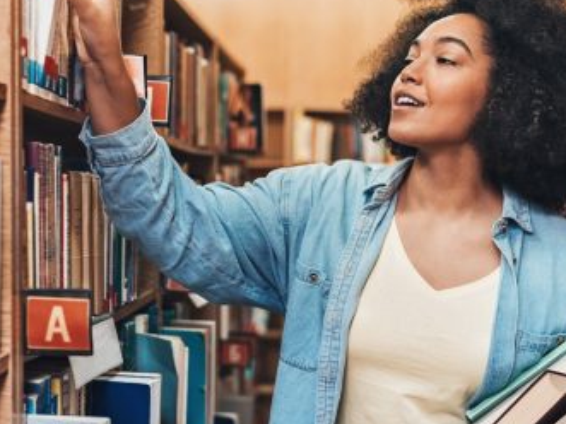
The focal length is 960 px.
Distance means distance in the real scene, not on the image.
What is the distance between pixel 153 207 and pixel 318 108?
377cm

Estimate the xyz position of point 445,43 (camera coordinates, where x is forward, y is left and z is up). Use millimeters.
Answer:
(1625, -269, 280)

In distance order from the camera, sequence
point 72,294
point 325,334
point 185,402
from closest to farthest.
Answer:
point 72,294 → point 325,334 → point 185,402

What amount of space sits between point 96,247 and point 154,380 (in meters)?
0.25

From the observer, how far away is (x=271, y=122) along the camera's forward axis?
5345 millimetres

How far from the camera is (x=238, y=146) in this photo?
3.47m

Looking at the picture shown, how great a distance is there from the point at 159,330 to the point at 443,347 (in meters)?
0.87

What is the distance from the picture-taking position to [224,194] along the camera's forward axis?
156cm

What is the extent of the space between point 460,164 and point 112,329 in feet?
2.10

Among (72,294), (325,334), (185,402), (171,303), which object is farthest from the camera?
(171,303)

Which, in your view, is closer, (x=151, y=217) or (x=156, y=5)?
(x=151, y=217)

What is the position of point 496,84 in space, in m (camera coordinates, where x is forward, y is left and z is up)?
(1.63, -0.35, 0.21)

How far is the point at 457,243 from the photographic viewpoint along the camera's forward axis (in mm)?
1549

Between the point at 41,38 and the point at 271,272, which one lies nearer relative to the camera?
the point at 41,38

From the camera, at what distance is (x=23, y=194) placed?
1264 mm

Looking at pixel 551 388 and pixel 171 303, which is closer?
pixel 551 388

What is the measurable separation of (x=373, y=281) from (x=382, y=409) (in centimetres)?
20

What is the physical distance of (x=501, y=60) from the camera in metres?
1.65

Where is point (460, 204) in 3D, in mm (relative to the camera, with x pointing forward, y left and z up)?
(1596, -290, 12)

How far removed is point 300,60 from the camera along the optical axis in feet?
17.8

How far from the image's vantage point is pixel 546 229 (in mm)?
1583

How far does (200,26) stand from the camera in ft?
9.11

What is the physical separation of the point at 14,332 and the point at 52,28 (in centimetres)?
42
